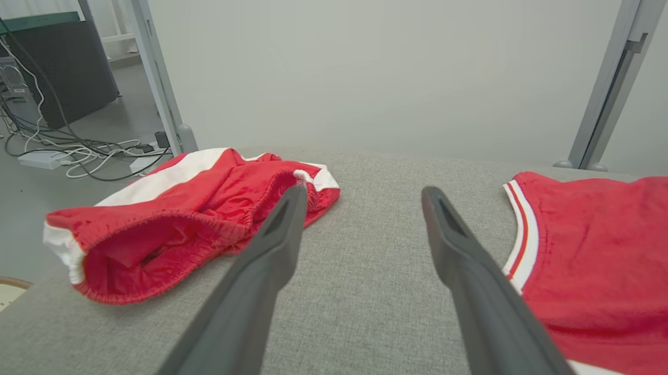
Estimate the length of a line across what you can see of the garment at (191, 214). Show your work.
True span ≈ 20.7 cm
Edges: (69, 269), (306, 163)
Span in pixels = √((306 - 69)² + (269 - 163)²) = 260 px
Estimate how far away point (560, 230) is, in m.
0.247
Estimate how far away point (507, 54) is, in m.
0.576
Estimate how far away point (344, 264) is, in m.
0.233
